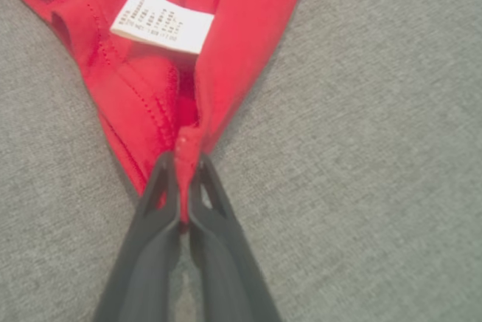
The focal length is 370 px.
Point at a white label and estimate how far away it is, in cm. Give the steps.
Pixel: (155, 22)
Endpoints: (122, 7), (204, 40)
Size in pixels = sqrt((204 - 122)^2 + (40 - 7)^2) = 88 px
Real size ≈ 3.0 cm
Distance from the camera = focal length * real size / size in pixels = 370 * 3.0 / 88 = 12.6 cm
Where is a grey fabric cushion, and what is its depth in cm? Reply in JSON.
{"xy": [437, 157], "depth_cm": 13.4}
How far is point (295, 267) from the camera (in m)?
0.11
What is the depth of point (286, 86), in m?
0.14
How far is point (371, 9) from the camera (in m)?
0.17
